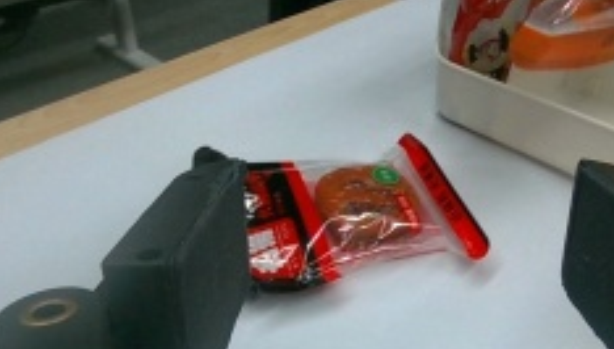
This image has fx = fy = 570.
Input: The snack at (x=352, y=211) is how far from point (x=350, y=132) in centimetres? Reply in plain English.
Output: Point (x=350, y=132) and the snack at (x=352, y=211) sit about 11.3 cm from each other.
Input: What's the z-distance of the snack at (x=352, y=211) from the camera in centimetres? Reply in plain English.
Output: The camera sees the snack at (x=352, y=211) at a depth of 31.4 cm.
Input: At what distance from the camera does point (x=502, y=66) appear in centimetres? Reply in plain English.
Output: The distance from the camera to point (x=502, y=66) is 39.8 cm.
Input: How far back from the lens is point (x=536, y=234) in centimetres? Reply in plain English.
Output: Point (x=536, y=234) lies at roughly 32.8 cm from the camera.
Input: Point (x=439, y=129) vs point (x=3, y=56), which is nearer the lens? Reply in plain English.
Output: The nearer to the camera, of point (x=439, y=129) and point (x=3, y=56), is point (x=439, y=129).
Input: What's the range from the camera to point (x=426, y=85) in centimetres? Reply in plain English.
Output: Seen from the camera, point (x=426, y=85) lies at a depth of 47.4 cm.
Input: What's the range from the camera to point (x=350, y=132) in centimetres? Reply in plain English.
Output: The distance between the lens and point (x=350, y=132) is 41.5 cm.
